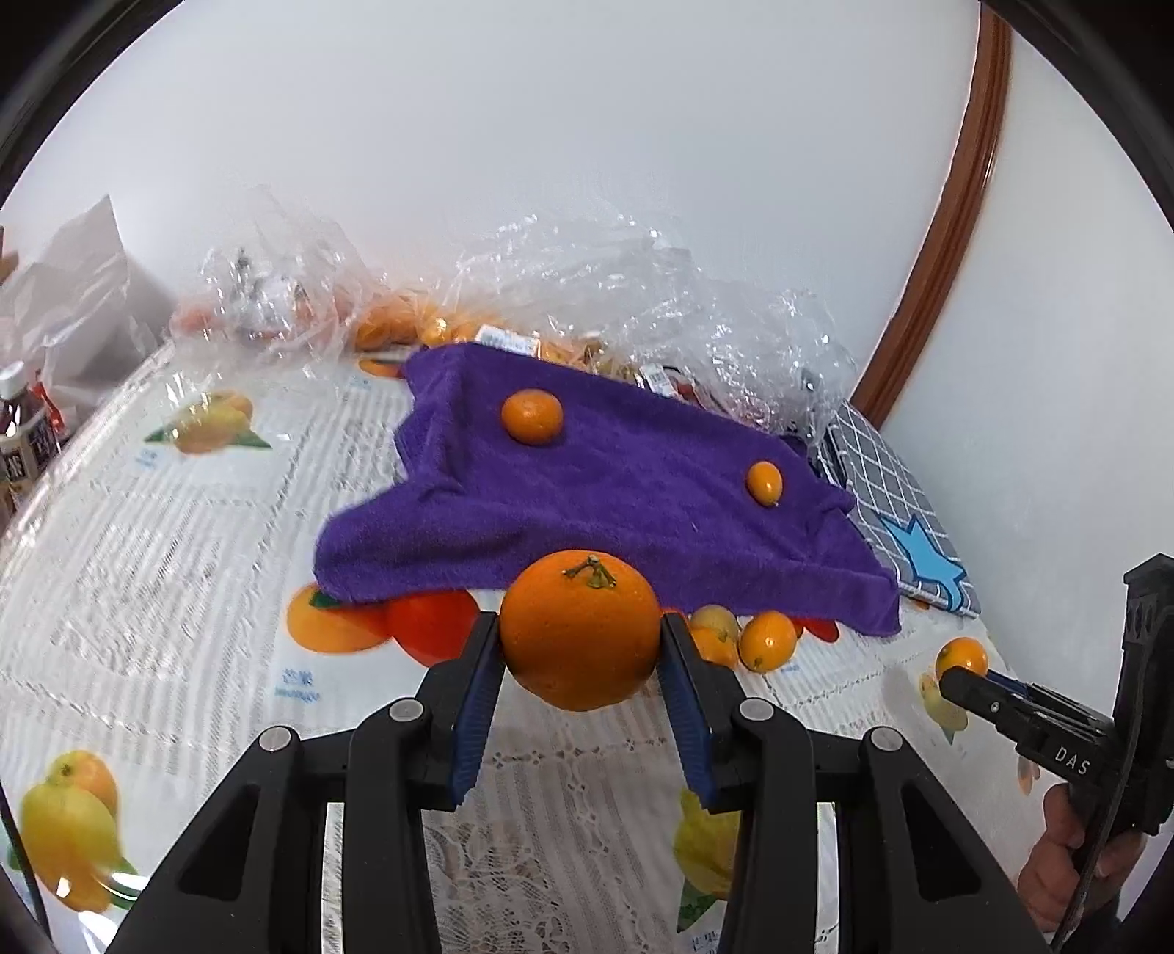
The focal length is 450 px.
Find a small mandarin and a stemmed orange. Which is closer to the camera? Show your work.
Small mandarin: at (533, 416), depth ≈ 29.3 cm
Stemmed orange: at (579, 630), depth ≈ 10.0 cm
Depths: 10.0 < 29.3
Closer to the camera: stemmed orange
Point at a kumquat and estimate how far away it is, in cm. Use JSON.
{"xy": [765, 481], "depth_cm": 36.2}
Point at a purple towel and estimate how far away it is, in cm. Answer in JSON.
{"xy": [624, 505], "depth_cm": 29.1}
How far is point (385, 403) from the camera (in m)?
0.294
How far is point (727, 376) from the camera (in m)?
0.474
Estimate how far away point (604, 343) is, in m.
0.443
